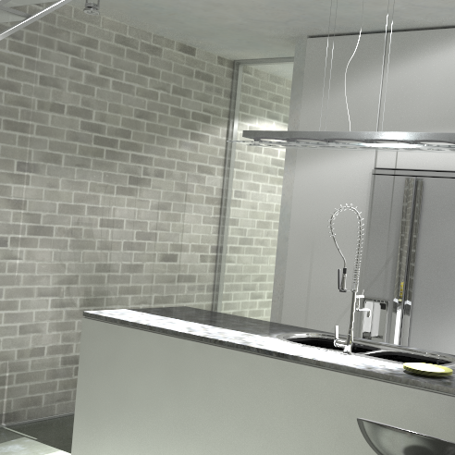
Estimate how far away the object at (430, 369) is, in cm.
366.7
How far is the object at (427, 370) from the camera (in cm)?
366.8
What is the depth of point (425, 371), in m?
3.66
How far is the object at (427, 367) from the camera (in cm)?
366.7
